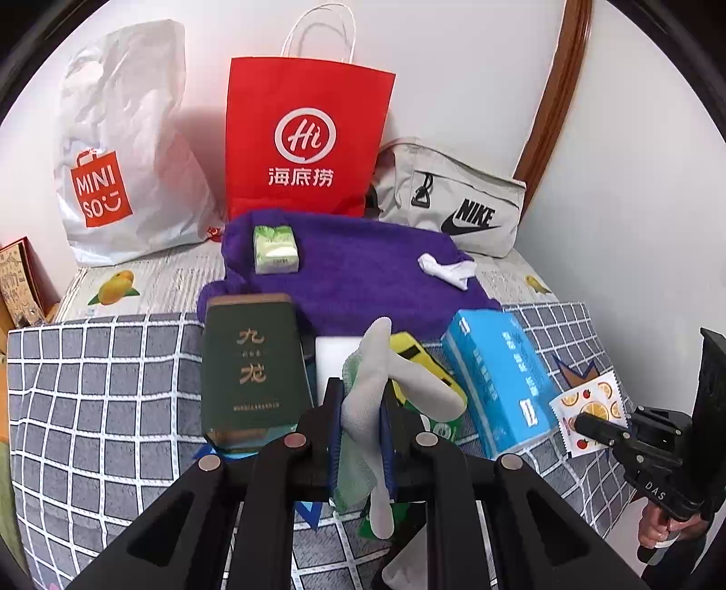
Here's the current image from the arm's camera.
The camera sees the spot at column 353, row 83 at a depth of 28.1 cm.
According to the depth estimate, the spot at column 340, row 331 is 29.0 cm from the camera.
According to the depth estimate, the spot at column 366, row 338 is 13.1 cm from the camera.
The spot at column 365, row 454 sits 10.1 cm from the camera.
